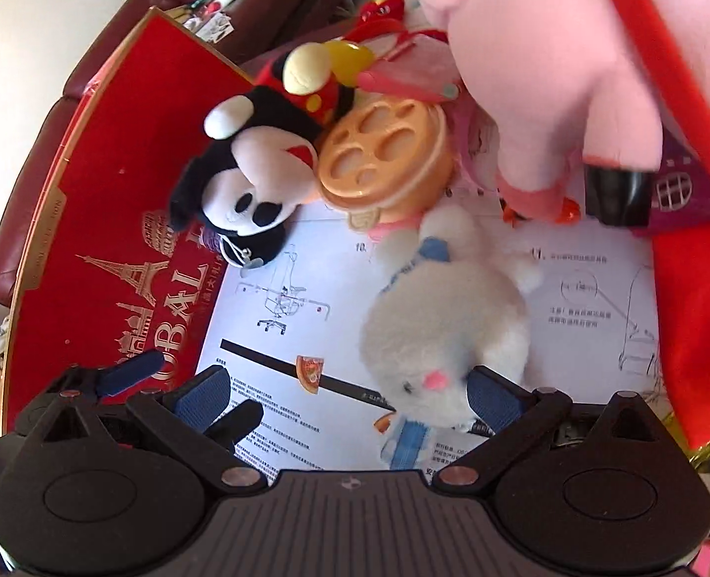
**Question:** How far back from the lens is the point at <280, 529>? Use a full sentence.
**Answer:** Seen from the camera, the point at <280, 529> lies at a depth of 4.5 centimeters.

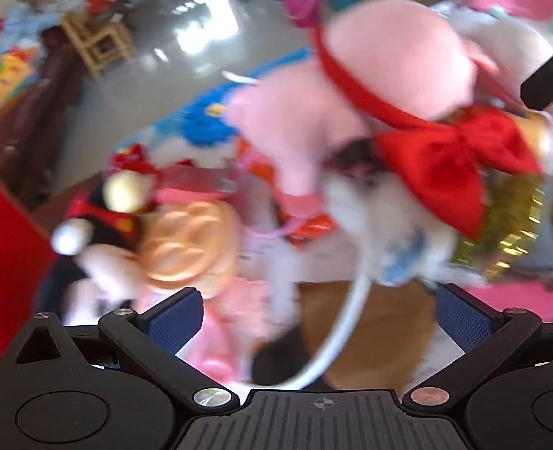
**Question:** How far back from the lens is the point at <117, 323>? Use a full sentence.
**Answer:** Seen from the camera, the point at <117, 323> lies at a depth of 9.0 centimeters.

